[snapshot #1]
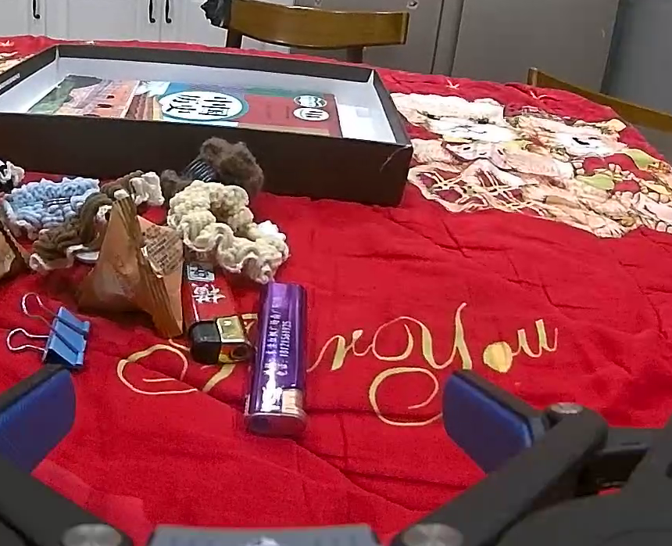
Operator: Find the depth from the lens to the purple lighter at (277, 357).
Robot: 221 mm
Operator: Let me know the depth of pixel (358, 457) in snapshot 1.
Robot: 200 mm
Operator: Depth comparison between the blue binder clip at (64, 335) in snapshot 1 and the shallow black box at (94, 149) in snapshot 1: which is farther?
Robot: The shallow black box
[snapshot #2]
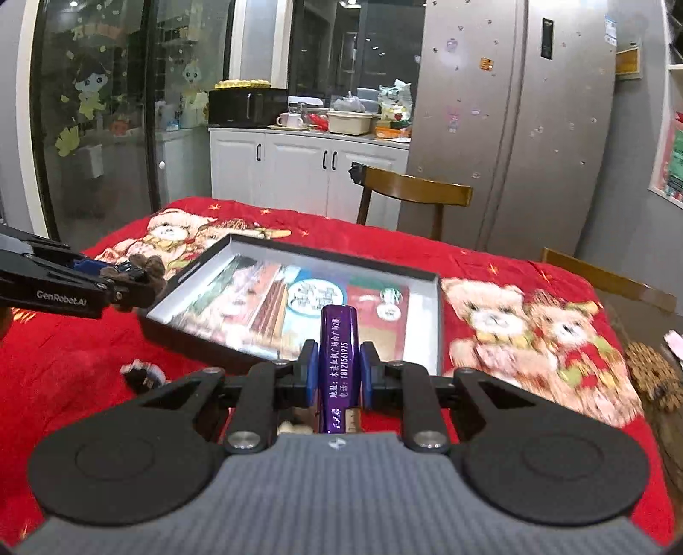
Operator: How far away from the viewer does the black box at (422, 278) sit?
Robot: 428 mm
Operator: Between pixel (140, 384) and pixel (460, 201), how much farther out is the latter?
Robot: 786 mm
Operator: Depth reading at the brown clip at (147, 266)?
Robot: 226 mm
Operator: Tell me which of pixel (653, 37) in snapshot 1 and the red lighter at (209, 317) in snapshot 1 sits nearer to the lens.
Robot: The red lighter at (209, 317) in snapshot 1
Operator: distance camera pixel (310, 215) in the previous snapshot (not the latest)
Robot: 342 mm
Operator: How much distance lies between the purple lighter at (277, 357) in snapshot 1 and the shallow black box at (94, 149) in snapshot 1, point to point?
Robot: 208 mm
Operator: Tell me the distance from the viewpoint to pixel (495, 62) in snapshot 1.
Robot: 1498 mm
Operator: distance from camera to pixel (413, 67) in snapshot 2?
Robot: 1754 mm
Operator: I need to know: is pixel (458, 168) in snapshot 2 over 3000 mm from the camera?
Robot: Nope
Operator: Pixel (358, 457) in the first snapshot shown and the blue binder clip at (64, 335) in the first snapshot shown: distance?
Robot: 123 mm
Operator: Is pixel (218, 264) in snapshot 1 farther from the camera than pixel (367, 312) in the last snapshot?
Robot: Nope
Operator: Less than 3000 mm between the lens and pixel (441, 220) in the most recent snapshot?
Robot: Yep
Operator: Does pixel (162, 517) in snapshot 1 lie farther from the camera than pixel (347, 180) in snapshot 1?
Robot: Nope
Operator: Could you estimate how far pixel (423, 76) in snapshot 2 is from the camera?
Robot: 1118 mm
